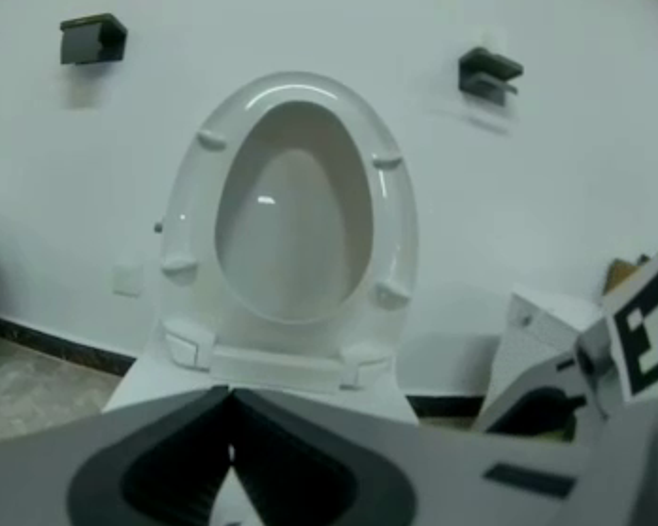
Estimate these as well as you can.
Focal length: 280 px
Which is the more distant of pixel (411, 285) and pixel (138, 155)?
pixel (138, 155)
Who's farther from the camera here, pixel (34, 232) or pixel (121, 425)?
pixel (34, 232)
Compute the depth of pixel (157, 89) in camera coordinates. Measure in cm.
58.1 centimeters
